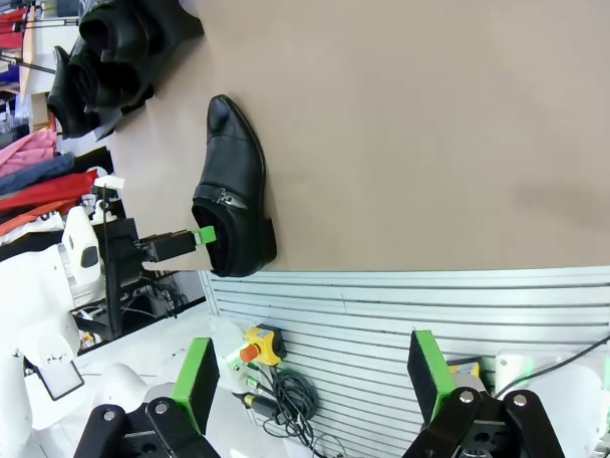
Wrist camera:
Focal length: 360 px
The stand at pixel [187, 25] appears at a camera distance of 52cm.
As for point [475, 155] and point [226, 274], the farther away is point [226, 274].
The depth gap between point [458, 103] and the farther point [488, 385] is 18cm.
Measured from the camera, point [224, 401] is 109cm away.
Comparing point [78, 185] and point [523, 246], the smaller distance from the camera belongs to point [523, 246].
